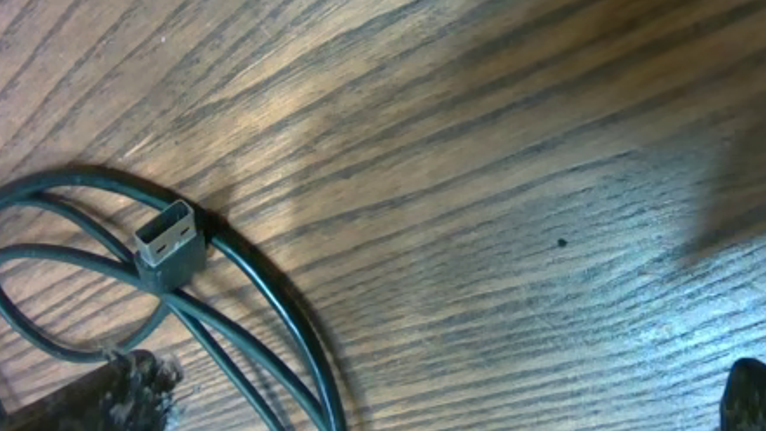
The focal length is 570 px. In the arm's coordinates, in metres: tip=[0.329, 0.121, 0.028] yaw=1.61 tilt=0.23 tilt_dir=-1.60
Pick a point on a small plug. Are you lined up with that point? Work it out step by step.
Small plug: pixel (169, 238)
Spot straight below the gripper: (489, 269)
Error right in the picture ≈ -0.071 m
Error up in the picture ≈ 0.006 m
Picture right, in the arm's axes = (cos(yaw), sin(yaw)) = (cos(1.61), sin(1.61)) = (-0.039, 0.999)
Picture up, in the arm's axes = (-sin(yaw), cos(yaw)) = (-0.999, -0.039)
Move = error right × picture right + error up × picture up = -0.071 × (-0.039, 0.999) + 0.006 × (-0.999, -0.039) = (-0.003, -0.071) m
New position = tip + move = (0.329, 0.121) + (-0.003, -0.071) = (0.326, 0.050) m
Distance to move = √((-0.003)² + (-0.071)²) = 0.071 m
Lined up (within 0.02 m)? 0.071 ≥ 0.02, so no
